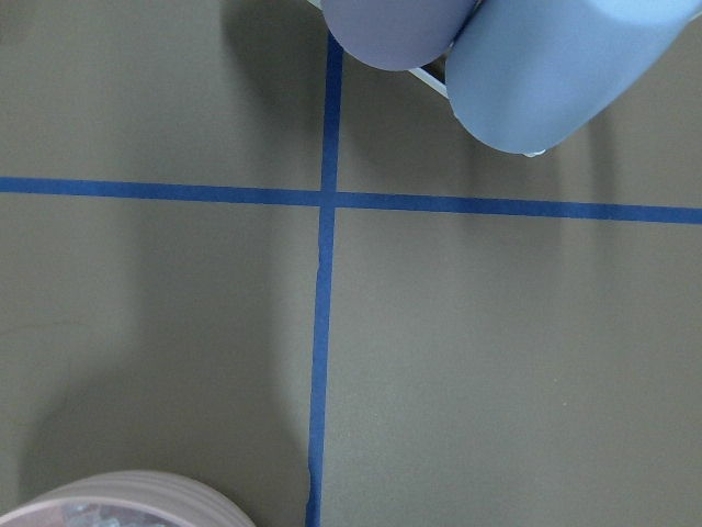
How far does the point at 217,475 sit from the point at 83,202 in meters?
0.203

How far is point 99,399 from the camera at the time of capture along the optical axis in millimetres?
342

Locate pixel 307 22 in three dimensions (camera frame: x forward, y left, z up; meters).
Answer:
(0.319, 0.028, 0.150)

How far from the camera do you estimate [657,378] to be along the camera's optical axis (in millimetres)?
333

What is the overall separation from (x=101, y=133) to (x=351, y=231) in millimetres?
173

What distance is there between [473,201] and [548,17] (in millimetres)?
157

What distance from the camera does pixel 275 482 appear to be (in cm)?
34.4

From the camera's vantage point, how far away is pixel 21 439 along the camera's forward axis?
0.346 metres

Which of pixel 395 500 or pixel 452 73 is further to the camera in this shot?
pixel 395 500

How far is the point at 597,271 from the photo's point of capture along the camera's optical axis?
0.328m

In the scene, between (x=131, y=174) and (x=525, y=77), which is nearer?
(x=525, y=77)

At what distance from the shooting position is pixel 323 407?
340mm

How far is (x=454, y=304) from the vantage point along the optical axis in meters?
0.332

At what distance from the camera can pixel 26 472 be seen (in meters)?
0.347

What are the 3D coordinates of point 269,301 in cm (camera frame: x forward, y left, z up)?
(33.4, 5.5, -2.6)

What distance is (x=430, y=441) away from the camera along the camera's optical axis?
340 millimetres

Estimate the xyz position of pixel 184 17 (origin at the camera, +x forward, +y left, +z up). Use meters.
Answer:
(0.320, 0.106, 0.155)

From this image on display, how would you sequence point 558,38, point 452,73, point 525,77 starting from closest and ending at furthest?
point 558,38 → point 525,77 → point 452,73

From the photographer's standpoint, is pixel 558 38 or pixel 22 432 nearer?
pixel 558 38

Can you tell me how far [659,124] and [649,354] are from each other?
148mm

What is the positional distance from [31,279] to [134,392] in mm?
101

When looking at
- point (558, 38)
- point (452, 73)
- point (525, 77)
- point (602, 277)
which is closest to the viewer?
point (558, 38)

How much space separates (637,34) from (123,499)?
0.964 ft
